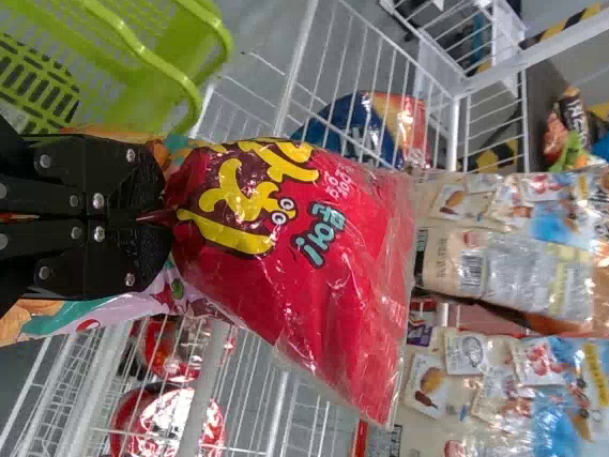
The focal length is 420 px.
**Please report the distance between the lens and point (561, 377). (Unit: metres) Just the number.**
0.290

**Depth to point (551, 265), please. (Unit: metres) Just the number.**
0.336

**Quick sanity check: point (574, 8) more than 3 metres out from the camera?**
No.

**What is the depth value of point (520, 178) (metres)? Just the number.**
0.378

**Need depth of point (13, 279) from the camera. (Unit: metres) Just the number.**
0.109

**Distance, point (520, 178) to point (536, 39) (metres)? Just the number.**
2.201

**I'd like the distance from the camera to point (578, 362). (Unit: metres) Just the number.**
0.294

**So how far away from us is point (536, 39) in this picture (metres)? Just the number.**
2.101

